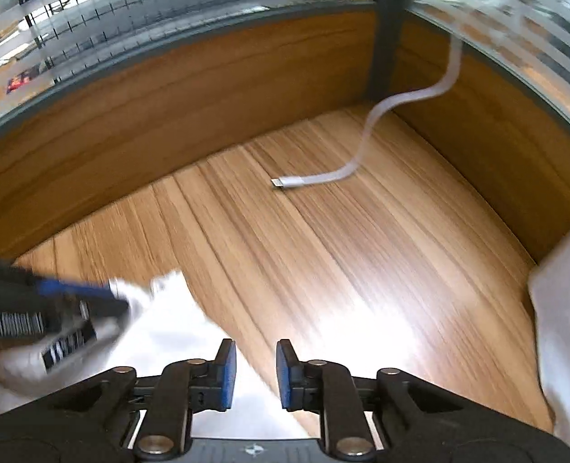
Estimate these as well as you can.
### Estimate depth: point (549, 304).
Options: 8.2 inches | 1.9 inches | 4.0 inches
8.2 inches

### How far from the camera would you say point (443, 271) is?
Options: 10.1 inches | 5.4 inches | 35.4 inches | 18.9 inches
10.1 inches

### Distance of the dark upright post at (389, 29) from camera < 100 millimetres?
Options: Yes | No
No

